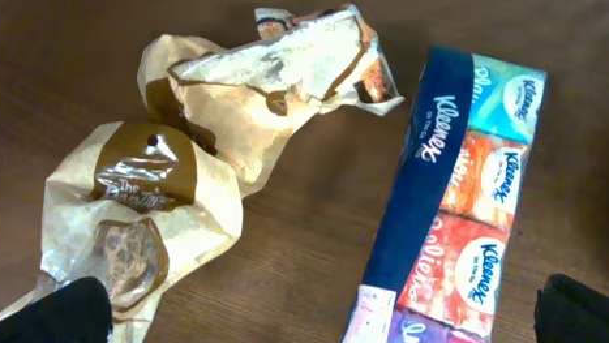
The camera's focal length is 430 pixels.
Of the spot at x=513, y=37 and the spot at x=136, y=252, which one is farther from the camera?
the spot at x=513, y=37
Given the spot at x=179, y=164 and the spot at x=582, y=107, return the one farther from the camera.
the spot at x=582, y=107
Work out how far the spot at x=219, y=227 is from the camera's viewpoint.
24.6 centimeters
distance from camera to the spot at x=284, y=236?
28.4 centimeters
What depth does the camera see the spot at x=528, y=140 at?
22.9 centimeters
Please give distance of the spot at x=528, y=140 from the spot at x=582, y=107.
11.3 centimeters
